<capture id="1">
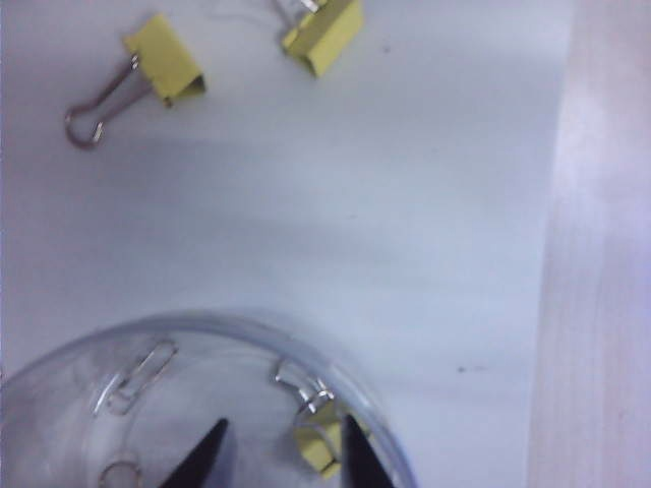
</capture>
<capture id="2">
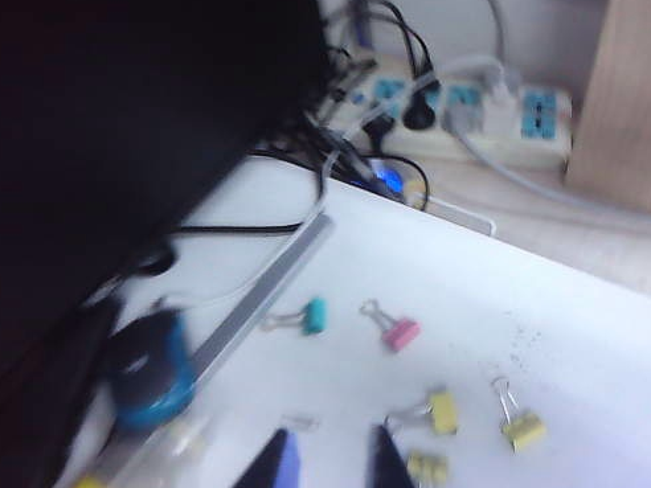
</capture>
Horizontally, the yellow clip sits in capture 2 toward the right.
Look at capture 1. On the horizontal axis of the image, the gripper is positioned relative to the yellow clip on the right.
